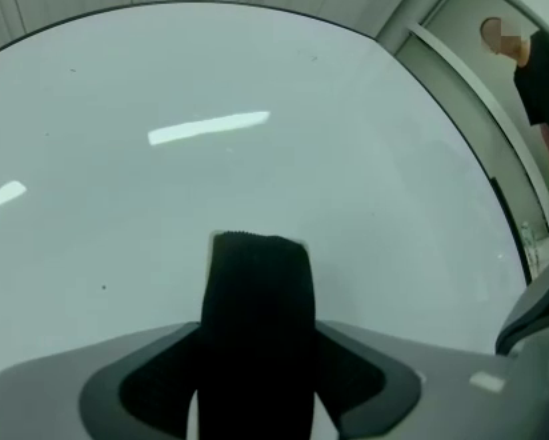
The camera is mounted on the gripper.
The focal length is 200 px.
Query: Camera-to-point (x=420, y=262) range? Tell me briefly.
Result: The camera is 15.7 centimeters from point (x=420, y=262).
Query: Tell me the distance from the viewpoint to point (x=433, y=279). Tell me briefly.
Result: Roughly 15.6 centimeters.
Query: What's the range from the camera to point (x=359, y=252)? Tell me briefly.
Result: 13.8 centimeters, roughly.
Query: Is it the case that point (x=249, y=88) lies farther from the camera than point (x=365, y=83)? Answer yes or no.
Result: No
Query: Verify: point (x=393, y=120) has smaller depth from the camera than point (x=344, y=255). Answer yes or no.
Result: No
